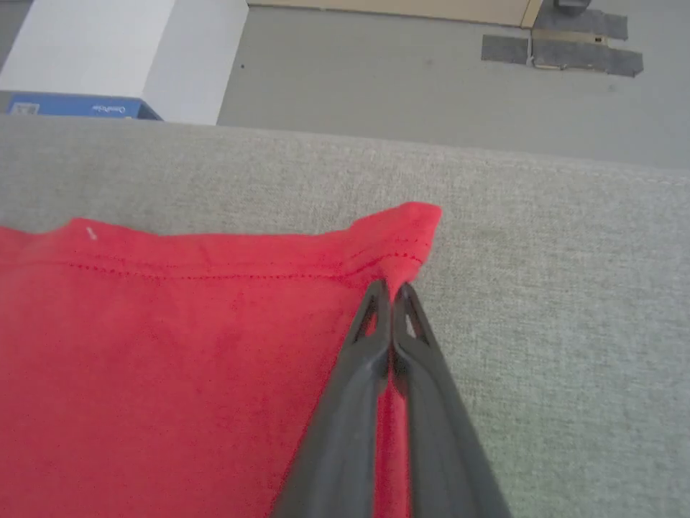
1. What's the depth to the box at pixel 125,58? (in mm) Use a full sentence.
From the lens, the box at pixel 125,58 is about 479 mm away.
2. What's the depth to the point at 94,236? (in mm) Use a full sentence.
From the lens, the point at 94,236 is about 163 mm away.
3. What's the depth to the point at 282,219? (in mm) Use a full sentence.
From the lens, the point at 282,219 is about 161 mm away.
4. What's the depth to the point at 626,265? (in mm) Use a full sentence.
From the lens, the point at 626,265 is about 137 mm away.
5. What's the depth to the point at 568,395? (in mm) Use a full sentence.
From the lens, the point at 568,395 is about 122 mm away.
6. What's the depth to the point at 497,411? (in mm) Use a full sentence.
From the lens, the point at 497,411 is about 123 mm away.
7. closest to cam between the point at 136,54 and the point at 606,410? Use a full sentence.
Weighing the point at 136,54 against the point at 606,410 for camera distance, the nearer is the point at 606,410.
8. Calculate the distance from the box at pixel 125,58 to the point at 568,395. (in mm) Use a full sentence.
The straight-line distance between the box at pixel 125,58 and the point at 568,395 is 599 mm.
